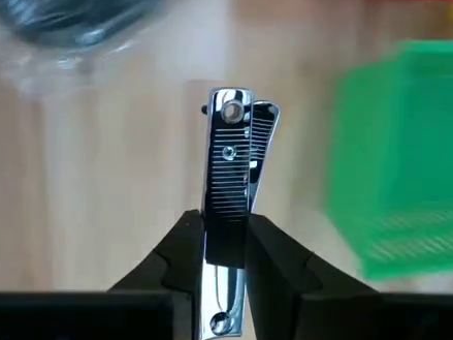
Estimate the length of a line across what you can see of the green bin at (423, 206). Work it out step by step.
Real size ≈ 11.8 cm
Edge pixels: (424, 41), (424, 273)
Apparent size = 273 - 41 = 232 px
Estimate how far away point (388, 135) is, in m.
0.152
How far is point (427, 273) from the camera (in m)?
0.177
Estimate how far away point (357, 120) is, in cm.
17.3
